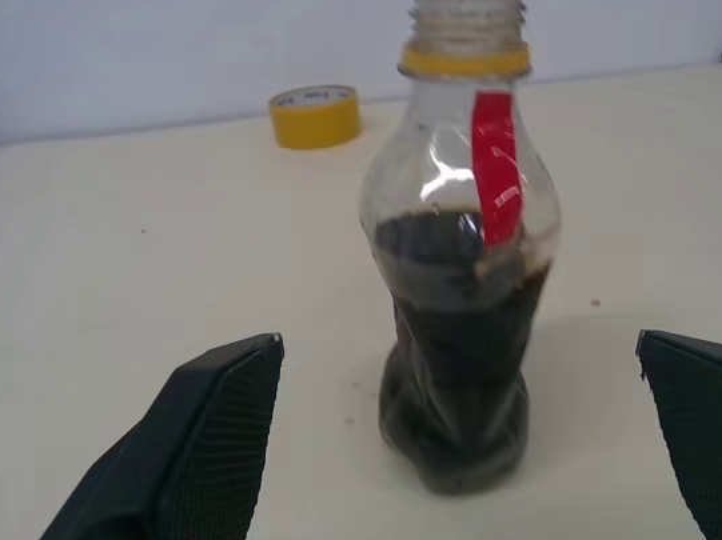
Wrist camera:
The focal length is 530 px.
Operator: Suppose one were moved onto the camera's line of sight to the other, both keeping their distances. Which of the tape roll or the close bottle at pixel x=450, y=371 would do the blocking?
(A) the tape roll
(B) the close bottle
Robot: B
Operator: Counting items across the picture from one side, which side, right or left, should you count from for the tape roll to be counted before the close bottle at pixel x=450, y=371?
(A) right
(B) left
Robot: B
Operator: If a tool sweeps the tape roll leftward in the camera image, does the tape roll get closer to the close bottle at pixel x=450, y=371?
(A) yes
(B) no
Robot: B
